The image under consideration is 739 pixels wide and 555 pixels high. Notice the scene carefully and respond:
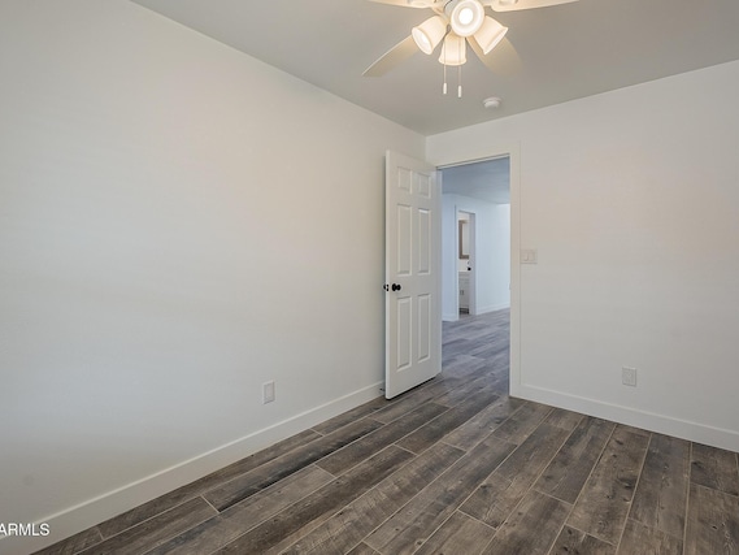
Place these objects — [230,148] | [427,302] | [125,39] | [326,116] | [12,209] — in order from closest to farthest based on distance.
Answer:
[12,209]
[125,39]
[230,148]
[326,116]
[427,302]

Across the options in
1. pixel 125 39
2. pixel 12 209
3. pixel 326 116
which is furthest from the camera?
pixel 326 116

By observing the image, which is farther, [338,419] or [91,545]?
[338,419]

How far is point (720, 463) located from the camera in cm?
207

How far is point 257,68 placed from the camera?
86.5 inches

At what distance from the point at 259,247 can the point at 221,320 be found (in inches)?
19.3

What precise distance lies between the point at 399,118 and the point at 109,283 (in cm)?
250

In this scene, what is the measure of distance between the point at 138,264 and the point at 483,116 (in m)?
2.79

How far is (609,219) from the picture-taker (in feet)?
8.56

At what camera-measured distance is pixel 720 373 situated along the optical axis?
224 cm

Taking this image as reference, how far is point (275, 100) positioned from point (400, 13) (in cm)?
95

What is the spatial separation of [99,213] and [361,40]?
5.23 ft

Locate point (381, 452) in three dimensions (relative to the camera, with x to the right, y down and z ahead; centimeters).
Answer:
(7, 108, 220)

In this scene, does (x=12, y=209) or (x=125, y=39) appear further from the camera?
(x=125, y=39)

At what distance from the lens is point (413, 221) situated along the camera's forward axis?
3193mm

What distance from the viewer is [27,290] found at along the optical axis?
4.79ft

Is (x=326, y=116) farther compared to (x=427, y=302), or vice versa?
(x=427, y=302)

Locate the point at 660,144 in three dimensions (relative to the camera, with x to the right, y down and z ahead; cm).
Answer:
(197, -90, 241)

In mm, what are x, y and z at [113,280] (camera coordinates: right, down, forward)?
(-1189, 12, 1670)

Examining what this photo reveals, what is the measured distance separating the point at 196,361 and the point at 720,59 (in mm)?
3550

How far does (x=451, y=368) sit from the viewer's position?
3.84 metres

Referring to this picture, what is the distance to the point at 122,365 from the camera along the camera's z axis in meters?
1.70

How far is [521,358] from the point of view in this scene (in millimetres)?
3036
